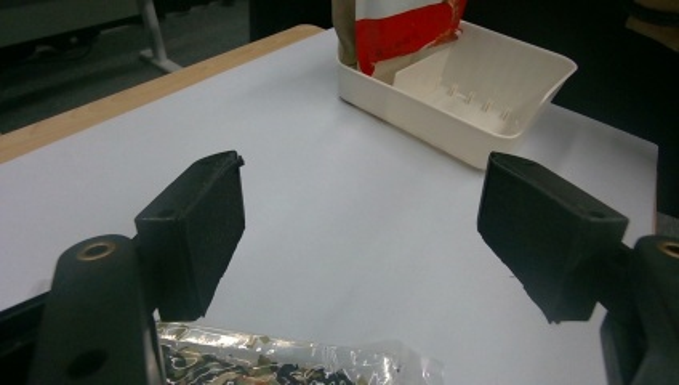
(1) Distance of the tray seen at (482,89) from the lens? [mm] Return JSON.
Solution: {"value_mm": 441}
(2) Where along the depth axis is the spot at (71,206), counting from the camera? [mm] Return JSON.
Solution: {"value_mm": 281}
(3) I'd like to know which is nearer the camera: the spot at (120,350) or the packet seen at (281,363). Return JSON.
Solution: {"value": "spot at (120,350)"}
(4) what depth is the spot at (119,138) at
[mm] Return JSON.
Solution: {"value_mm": 343}
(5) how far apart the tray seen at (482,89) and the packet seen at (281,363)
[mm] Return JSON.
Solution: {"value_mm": 396}
